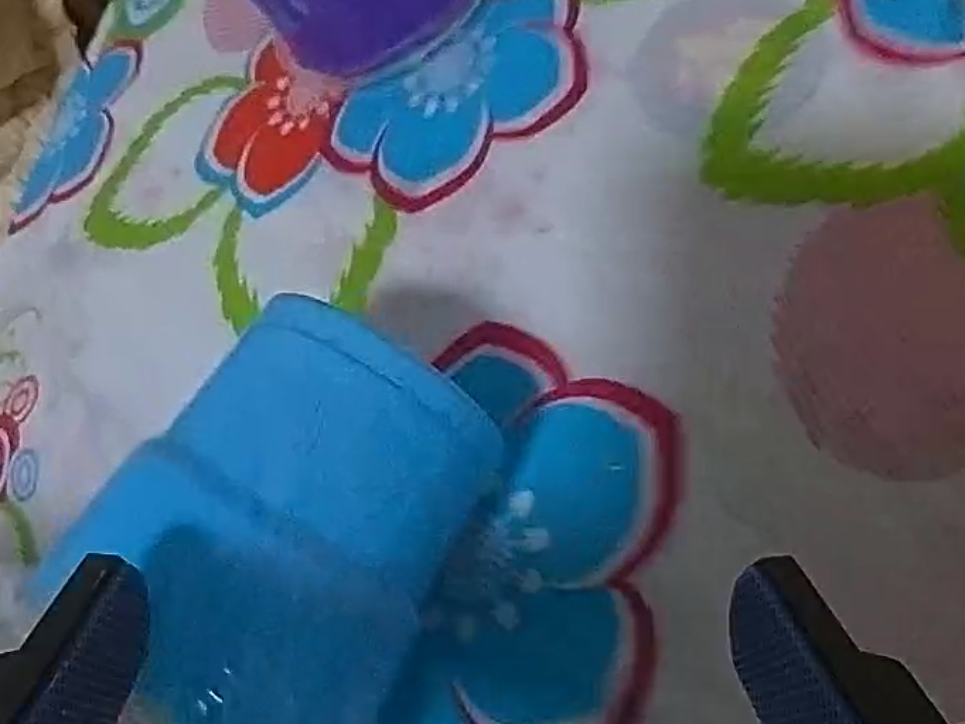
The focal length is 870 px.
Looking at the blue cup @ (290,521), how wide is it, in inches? 2.2
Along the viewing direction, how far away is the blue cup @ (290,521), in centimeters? 13.3
